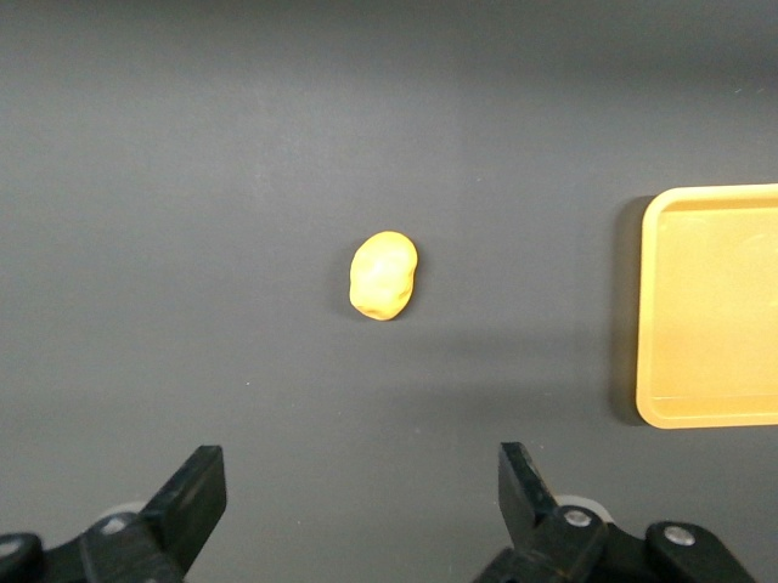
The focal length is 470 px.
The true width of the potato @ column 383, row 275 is 2.7 in.
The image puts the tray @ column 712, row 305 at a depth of 20.6 in.
